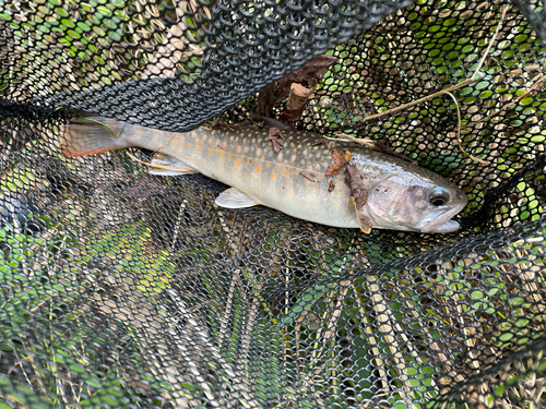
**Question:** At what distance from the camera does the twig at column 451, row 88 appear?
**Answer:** Roughly 221 millimeters

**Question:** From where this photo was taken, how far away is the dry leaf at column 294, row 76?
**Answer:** Roughly 233 millimeters

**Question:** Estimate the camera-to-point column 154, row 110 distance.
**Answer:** Roughly 222 millimeters

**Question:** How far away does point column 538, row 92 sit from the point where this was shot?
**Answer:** Roughly 214 millimeters

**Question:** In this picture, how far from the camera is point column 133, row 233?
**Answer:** Roughly 228 millimeters

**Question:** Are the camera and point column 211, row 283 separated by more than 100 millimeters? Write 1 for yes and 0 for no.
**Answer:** 1

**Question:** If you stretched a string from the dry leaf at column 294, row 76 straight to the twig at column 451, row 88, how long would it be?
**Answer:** Roughly 91 millimeters

